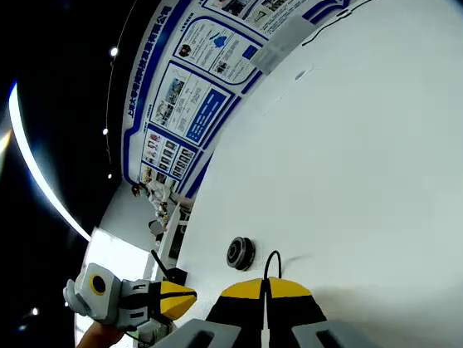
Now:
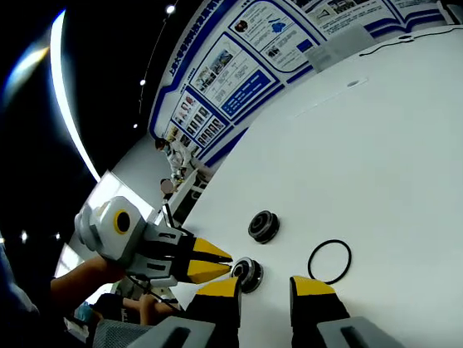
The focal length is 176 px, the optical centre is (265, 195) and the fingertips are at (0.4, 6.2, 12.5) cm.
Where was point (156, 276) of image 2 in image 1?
[139, 322]
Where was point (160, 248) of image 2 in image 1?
[136, 299]
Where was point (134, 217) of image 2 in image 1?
[107, 278]
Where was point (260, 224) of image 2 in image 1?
[236, 252]
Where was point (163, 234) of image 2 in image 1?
[136, 287]
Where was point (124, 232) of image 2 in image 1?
[102, 294]
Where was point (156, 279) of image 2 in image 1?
[140, 325]
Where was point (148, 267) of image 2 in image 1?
[131, 318]
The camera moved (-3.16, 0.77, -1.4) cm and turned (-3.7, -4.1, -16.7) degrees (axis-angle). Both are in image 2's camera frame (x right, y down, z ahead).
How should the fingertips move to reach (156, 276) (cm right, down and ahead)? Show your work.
Same point in image 1: (139, 322)
Lens distortion: too large to triangulate
Depth ≈ 15.4 cm
Right of the camera ≈ -12.2 cm
Down from the camera ≈ 9.0 cm
Offset = (right, down, depth) − fingertips = (-12.2, 9.0, 15.4) − (0.4, 6.2, 12.5) = (-12.6, 2.8, 2.9) cm
Between the fingers? no
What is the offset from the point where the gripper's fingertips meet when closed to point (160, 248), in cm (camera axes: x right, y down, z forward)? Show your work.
Same point in image 1: (136, 299)
Lens distortion: too large to triangulate
Depth ≈ 18.9 cm
Right of the camera ≈ -13.4 cm
Down from the camera ≈ 6.8 cm
Offset = (right, down, depth) − fingertips = (-13.4, 6.8, 18.9) − (0.4, 6.2, 12.5) = (-13.8, 0.6, 6.4) cm
Between the fingers? no
